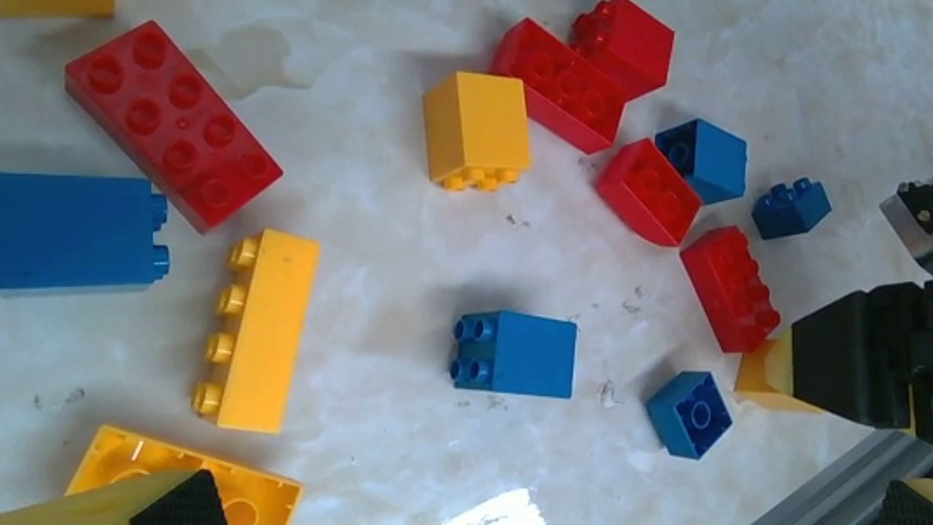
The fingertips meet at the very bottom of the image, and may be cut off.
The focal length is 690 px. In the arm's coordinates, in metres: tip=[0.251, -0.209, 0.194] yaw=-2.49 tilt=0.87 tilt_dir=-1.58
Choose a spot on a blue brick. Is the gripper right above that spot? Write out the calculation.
Blue brick: pixel (75, 232)
Where the gripper would land: (239, 435)
Error right in the image ≈ -0.057 m
Error up in the image ≈ 0.059 m
Image right, in the arm's axes = (cos(yaw), sin(yaw)) = (cos(-2.49), sin(-2.49)) = (-0.795, -0.606)
Image up, in the arm's axes = (-sin(yaw), cos(yaw)) = (0.606, -0.795)
Move = error right * image right + error up * image up = -0.057 * (-0.795, -0.606) + 0.059 * (0.606, -0.795) = (0.081, -0.012) m
Goal = tip + move = (0.251, -0.209) + (0.081, -0.012) = (0.332, -0.221) m
Length of the move = sqrt(0.081^2 + (-0.012)^2) = 0.082 m
Lined up (within 0.02 m)? 0.082 >= 0.02, so no
